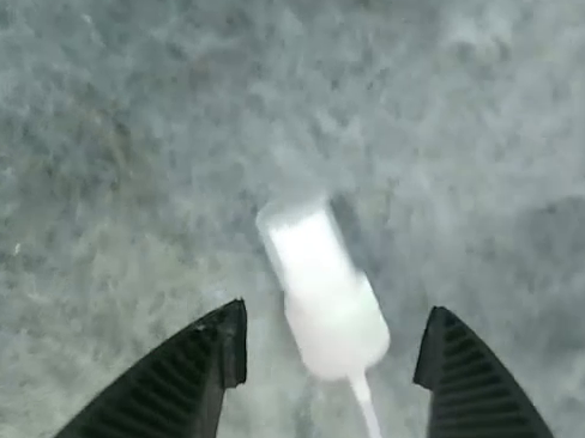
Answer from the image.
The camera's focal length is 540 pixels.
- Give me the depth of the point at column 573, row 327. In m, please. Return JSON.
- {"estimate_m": 0.149}
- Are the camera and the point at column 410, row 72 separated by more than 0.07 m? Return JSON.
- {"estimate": true}
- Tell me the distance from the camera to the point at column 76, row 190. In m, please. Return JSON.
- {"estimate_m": 0.133}
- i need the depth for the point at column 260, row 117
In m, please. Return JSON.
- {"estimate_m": 0.123}
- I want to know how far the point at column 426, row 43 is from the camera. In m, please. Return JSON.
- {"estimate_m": 0.115}
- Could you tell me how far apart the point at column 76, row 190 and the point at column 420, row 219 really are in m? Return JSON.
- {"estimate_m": 0.086}
